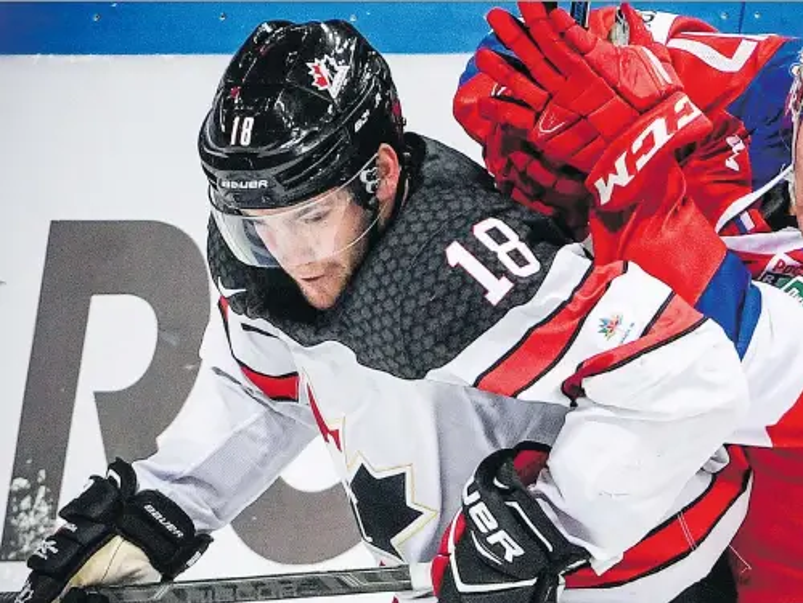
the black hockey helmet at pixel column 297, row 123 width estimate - 0.2 m.
